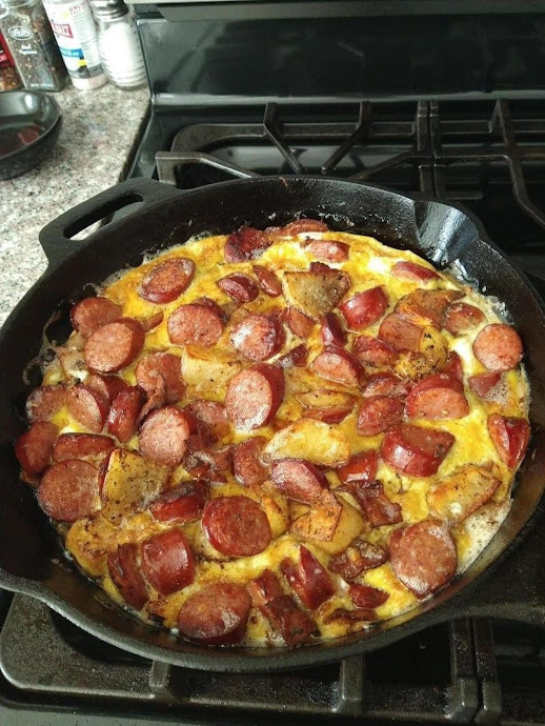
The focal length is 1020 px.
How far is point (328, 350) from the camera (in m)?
0.554
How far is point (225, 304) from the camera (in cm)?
59.4
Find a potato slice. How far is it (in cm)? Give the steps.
Position in the image: (309, 443)
Edges: (268, 442), (349, 445)
Apparent size = √((349 − 268)² + (445 − 442)²) = 81 px
Actual size ≈ 4.1 cm
Depth = focal length × actual size ÷ apparent size = 1020 × 4.1 ÷ 81 = 51.6 cm
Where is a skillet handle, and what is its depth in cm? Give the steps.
Position in the image: (97, 213)
Edges: (41, 244), (160, 182)
Apparent size = √((160 − 41)² + (244 − 182)²) = 134 px
Actual size ≈ 7.6 cm
Depth = focal length × actual size ÷ apparent size = 1020 × 7.6 ÷ 134 = 57.9 cm
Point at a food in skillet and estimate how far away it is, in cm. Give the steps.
Position in the image: (277, 435)
Edges: (24, 468), (525, 401)
Apparent size = √((525 − 24)² + (468 − 401)²) = 505 px
Actual size ≈ 26.3 cm
Depth = focal length × actual size ÷ apparent size = 1020 × 26.3 ÷ 505 = 53.1 cm
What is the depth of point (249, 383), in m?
0.542
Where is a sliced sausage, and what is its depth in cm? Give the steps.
Position in the image: (423, 557)
Edges: (420, 522), (427, 595)
Apparent size = √((427 − 420)² + (595 − 522)²) = 73 px
Actual size ≈ 3.5 cm
Depth = focal length × actual size ÷ apparent size = 1020 × 3.5 ÷ 73 = 48.9 cm
